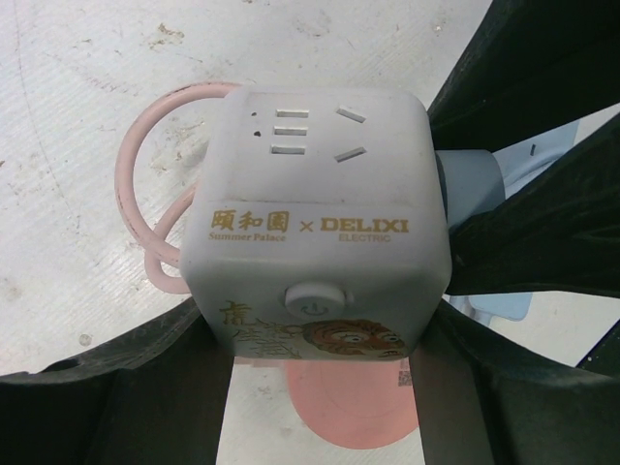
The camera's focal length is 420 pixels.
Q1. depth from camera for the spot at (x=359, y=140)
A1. Somewhere near 9.7 cm.

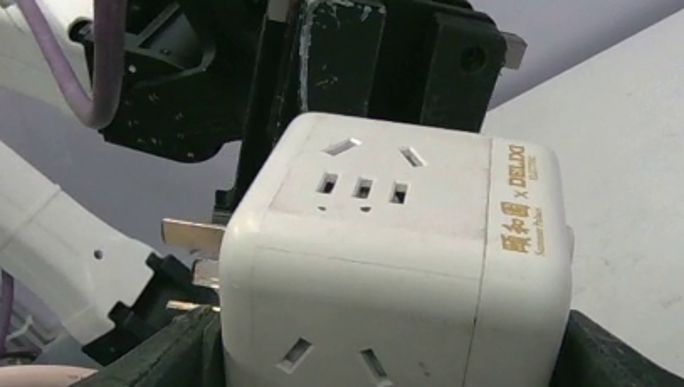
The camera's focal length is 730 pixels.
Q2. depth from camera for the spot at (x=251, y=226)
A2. Somewhere near 11.6 cm.

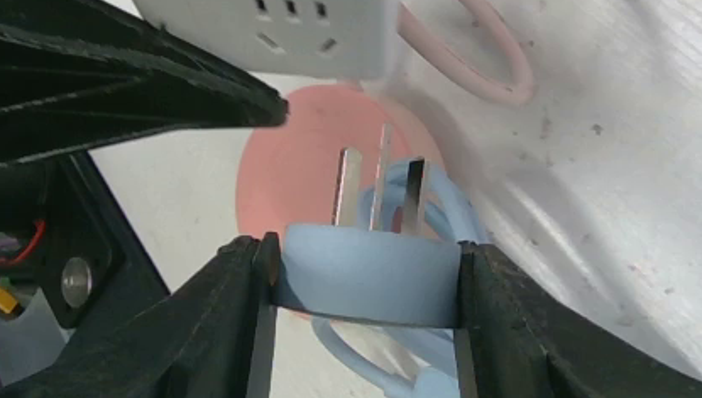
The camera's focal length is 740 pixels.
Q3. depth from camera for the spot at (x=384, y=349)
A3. Somewhere near 32.4 cm.

